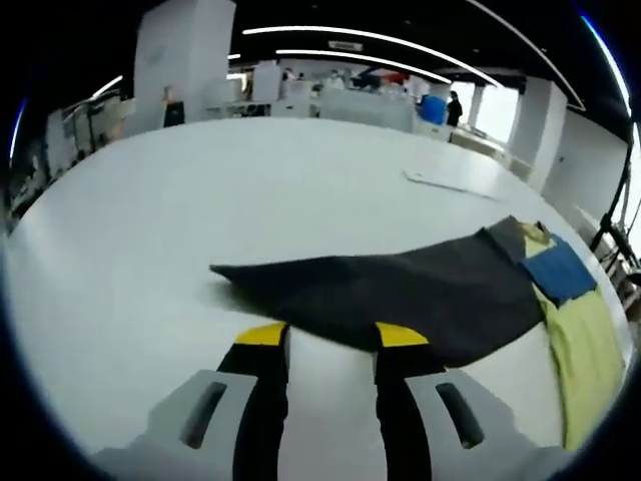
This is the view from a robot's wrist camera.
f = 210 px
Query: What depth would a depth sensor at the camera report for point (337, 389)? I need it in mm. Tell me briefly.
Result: Depth: 95 mm.
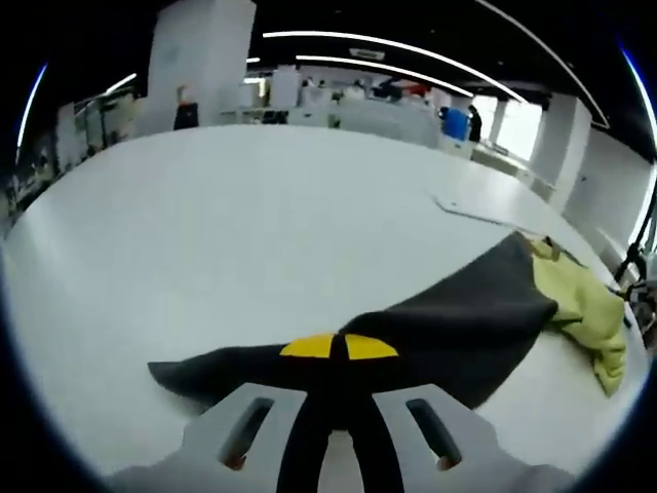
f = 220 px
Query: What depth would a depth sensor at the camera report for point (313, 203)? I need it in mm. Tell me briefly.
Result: Depth: 259 mm.
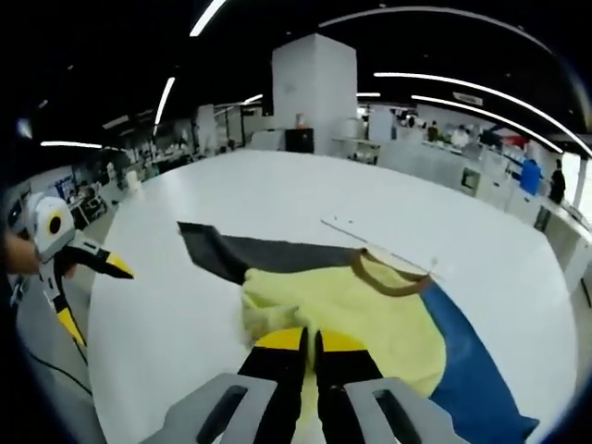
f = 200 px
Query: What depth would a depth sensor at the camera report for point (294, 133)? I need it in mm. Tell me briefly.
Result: Depth: 2455 mm.
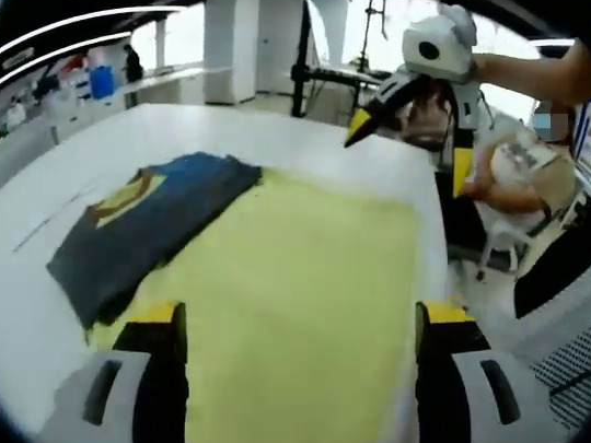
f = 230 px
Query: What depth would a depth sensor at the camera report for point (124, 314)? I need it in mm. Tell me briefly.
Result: Depth: 153 mm.
